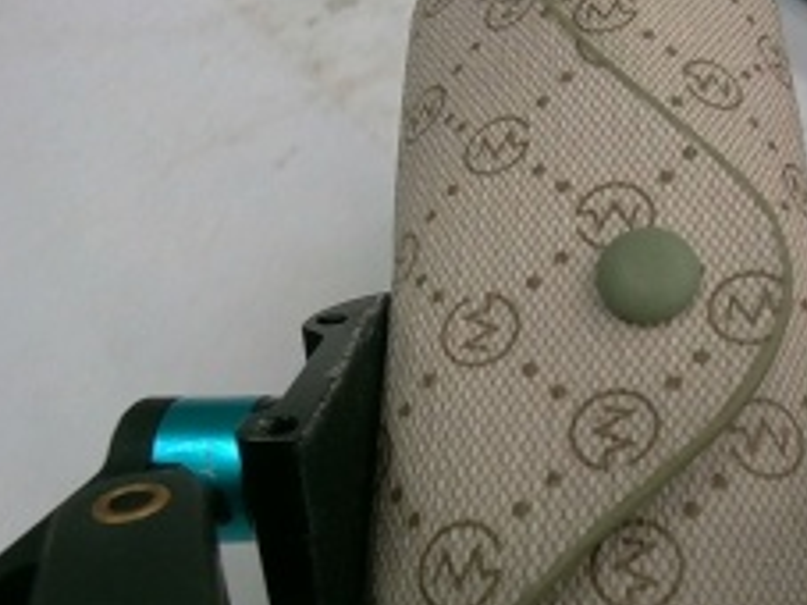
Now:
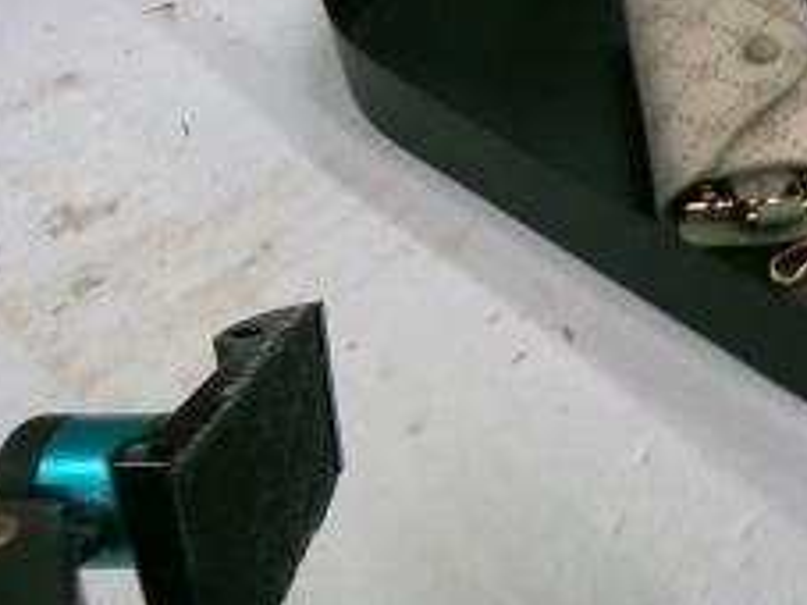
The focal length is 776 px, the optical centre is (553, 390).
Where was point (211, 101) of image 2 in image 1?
out of view
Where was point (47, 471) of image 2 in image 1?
on the gripper
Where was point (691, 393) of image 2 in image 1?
out of view
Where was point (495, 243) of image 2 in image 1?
[779, 18]
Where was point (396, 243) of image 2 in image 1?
hidden
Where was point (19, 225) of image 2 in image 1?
out of view
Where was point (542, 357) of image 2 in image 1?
out of view
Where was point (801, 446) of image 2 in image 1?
out of view
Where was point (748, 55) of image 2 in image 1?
out of view
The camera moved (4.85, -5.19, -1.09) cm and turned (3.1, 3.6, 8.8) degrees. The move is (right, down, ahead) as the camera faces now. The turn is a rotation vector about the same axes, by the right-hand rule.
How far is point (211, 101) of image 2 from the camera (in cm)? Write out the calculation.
Same point in image 1: out of view, so can't triangulate
Depth by eye ≈ 26.5 cm
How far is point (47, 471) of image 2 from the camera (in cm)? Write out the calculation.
Same point in image 1: it moves with the camera, so can't triangulate
Depth by eye ≈ 7.7 cm
